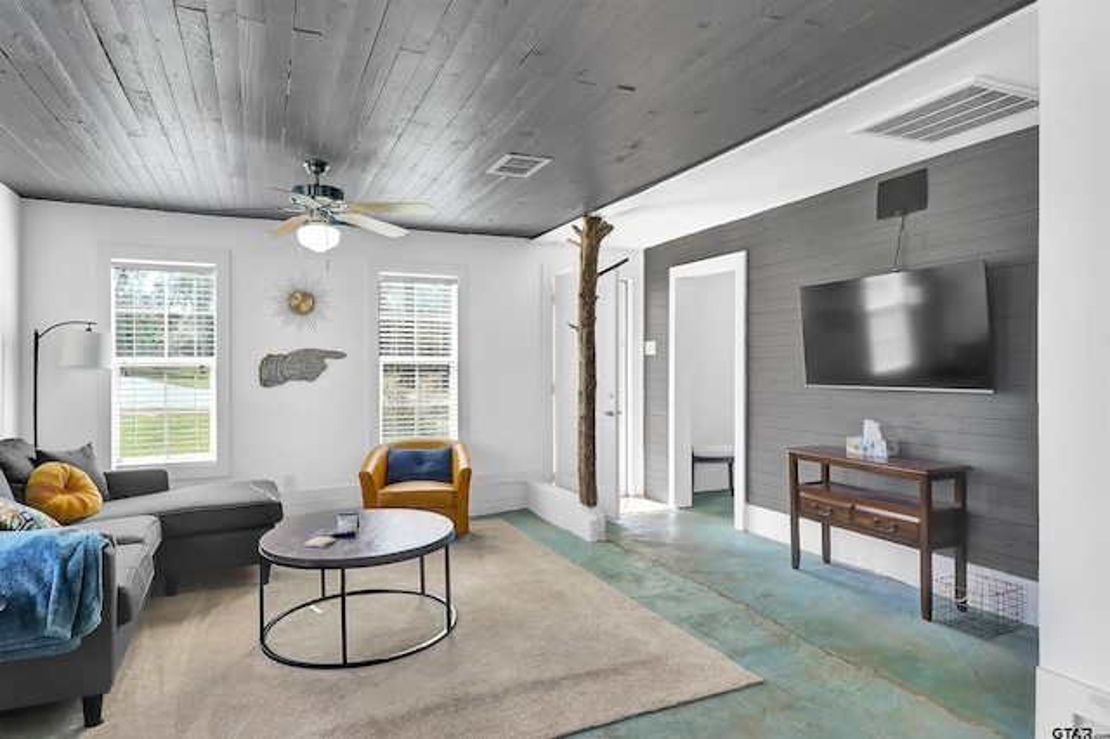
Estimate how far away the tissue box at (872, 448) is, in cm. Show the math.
Opposite edges: (845, 446), (898, 451)
Physical size ≈ 31.4 cm
Size in the image = √((898 - 845)² + (451 - 446)²) = 53 px
Focal length ≈ 680 px
Distance from the camera = focal length · physical size / size in the image = 680 · 31.4 / 53 = 402.9 cm
